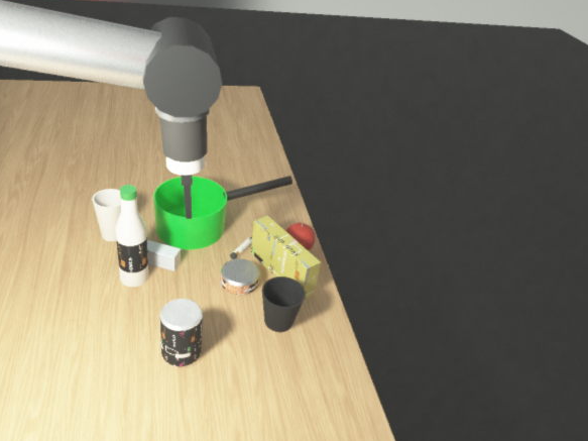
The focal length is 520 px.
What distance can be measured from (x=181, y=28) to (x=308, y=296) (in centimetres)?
62.6

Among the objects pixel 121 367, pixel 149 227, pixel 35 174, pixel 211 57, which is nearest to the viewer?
pixel 211 57

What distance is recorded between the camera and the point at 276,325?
41.19 inches

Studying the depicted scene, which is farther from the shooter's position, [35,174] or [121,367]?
[35,174]

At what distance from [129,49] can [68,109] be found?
1.10 metres

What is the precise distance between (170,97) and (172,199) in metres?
0.60

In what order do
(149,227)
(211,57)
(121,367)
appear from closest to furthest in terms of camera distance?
(211,57)
(121,367)
(149,227)

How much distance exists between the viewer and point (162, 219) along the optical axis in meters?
1.19

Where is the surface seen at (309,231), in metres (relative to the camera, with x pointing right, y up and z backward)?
(0.035, -0.026, -1.230)

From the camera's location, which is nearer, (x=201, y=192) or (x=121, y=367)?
(x=121, y=367)

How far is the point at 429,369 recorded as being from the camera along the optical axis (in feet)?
6.48

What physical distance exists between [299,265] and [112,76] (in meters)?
0.55

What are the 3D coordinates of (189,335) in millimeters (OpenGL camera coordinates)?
(-184, -201, -917)

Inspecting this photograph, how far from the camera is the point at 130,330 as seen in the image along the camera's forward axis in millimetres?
1018

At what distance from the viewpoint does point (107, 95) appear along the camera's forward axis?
5.850 ft

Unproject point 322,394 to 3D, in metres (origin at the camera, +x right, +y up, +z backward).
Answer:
(0.051, -0.317, -0.963)

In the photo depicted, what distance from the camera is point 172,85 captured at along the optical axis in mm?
723

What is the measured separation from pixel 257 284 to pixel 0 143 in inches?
35.17

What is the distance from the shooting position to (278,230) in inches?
45.87

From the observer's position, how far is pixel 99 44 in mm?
690

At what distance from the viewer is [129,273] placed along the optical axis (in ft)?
3.56

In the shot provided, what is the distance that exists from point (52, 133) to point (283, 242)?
2.835 feet

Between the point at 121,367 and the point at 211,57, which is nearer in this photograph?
the point at 211,57
